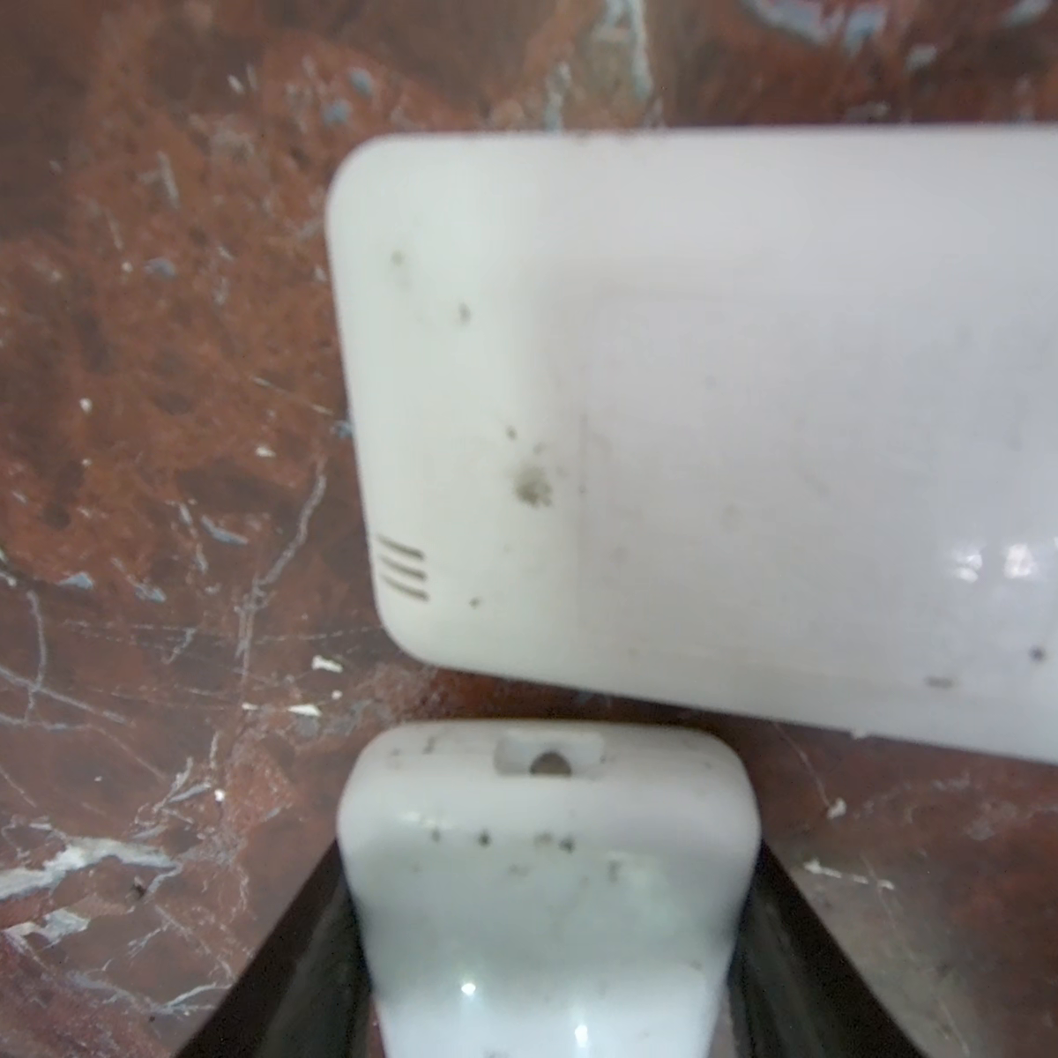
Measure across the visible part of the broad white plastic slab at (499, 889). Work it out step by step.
Real size ≈ 5.2 cm
Endpoints: (349, 889), (747, 889)
Size in the image = 747 − 349 = 398 px
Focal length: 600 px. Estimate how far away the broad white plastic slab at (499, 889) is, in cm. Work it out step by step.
Depth = focal length × real size ÷ size in the image = 600 × 5.2 ÷ 398 = 7.8 cm
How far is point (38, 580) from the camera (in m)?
0.101
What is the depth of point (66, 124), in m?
0.069
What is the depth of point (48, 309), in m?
0.079
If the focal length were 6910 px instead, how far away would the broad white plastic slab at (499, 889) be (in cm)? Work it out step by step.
Depth = focal length × real size ÷ size in the image = 6910 × 5.2 ÷ 398 = 90.3 cm
